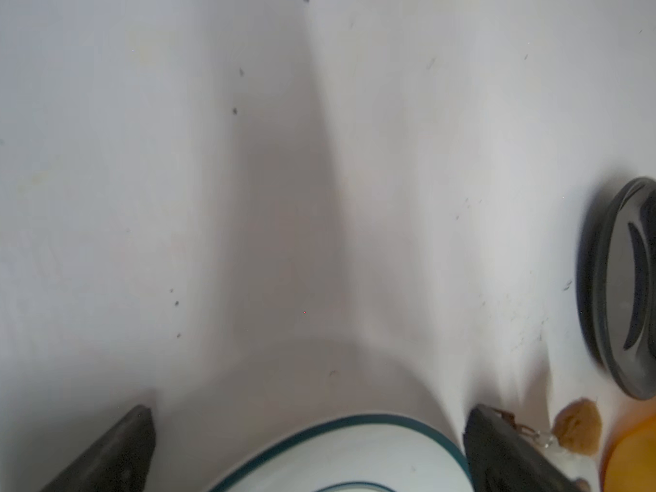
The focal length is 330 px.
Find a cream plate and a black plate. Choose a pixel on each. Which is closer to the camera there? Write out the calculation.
Cream plate: pixel (366, 472), depth ≈ 12.8 cm
Black plate: pixel (635, 268), depth ≈ 26.1 cm
Comparison: 12.8 < 26.1
Closer: cream plate
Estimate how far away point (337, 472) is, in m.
0.12
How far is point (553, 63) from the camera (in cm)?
21.1
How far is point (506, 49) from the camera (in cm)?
18.6
